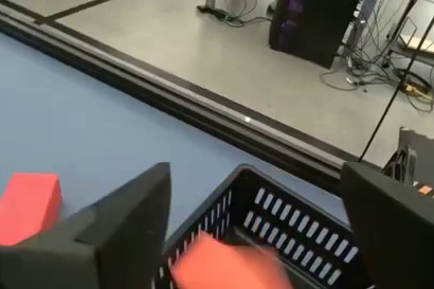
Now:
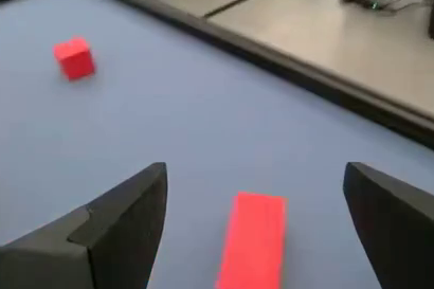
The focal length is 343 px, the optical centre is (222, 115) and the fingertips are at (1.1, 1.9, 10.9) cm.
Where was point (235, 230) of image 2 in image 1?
[4, 203]
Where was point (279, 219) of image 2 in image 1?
[49, 190]
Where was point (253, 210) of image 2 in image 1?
[26, 185]
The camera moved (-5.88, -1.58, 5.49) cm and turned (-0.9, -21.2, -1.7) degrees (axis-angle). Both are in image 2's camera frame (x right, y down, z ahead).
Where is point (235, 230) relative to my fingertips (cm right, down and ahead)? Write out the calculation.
Match in image 1: (4, 203)
Lens distortion: small
With the camera's turn undone = (4, 203) rotated by (0.9, 21.2, 1.7) degrees = (152, 181)
Disparity in x = 152 - 235 = -83 px
Pixels from centre = 152 - 222 = -70 px
Depth = (focal length × move right - pixels from centre × move ahead) / disparity = (343 × (-5.88) - (-70) × 5.49) / (-83) = (-2016.84 - (-384.3)) / (-83) = -1632.54 / (-83) = 19.7 cm
Right of the camera = (x - centre x) × depth / focal length = (235 - 222) × 19.7 / 343 = 0.7 cm
Down from the camera = (y - centre y) × depth / focal length = (230 - 115) × 19.7 / 343 = 6.6 cm
Offset = (right, down, depth) - fingertips = (0.7, 6.6, 19.7) - (1.1, 1.9, 10.9) = (-0.4, 4.7, 8.8) cm
Is that point where the fingertips would close? no
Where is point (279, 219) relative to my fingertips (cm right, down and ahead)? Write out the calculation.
Match in image 1: (49, 190)
Lens distortion: small
With the camera's turn undone = (49, 190) rotated by (0.9, 21.2, 1.7) degrees = (187, 174)
Disparity in x = 187 - 279 = -92 px
Pixels from centre = 187 - 222 = -35 px
Depth = (focal length × move right - pixels from centre × move ahead) / disparity = (343 × (-5.88) - (-35) × 5.49) / (-92) = (-2016.84 - (-192.15)) / (-92) = -1824.69 / (-92) = 19.8 cm
Right of the camera = (x - centre x) × depth / focal length = (279 - 222) × 19.8 / 343 = 3.3 cm
Down from the camera = (y - centre y) × depth / focal length = (219 - 115) × 19.8 / 343 = 6.0 cm
Offset = (right, down, depth) - fingertips = (3.3, 6.0, 19.8) - (1.1, 1.9, 10.9) = (2.2, 4.1, 8.9) cm
Is that point where the fingertips would close? no
